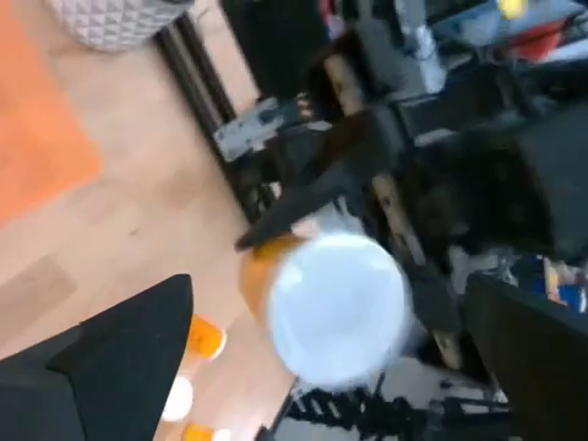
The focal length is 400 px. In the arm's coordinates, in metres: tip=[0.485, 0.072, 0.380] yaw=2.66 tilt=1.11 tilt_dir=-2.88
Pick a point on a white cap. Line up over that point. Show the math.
White cap: at (337, 306)
Where the gripper would land: (318, 294)
Offset right in the picture ≈ 0.006 m
Offset up in the picture ≈ -0.003 m
Picture right, in the arm's axes = (cos(yaw), sin(yaw)) = (cos(2.66), sin(2.66)) = (-0.886, 0.463)
Picture up, in the arm's axes = (-sin(yaw), cos(yaw)) = (-0.463, -0.886)
Move = offset right × picture right + offset up × picture up = 0.006 × (-0.886, 0.463) + (-0.003) × (-0.463, -0.886) = (-0.004, 0.005) m
Goal = tip + move = (0.485, 0.072) + (-0.004, 0.005) = (0.481, 0.077) m
Length of the move = √((-0.004)² + 0.005²) = 0.006 m
Lined up before the move (within 0.02 m)? 0.006 < 0.02, so yes
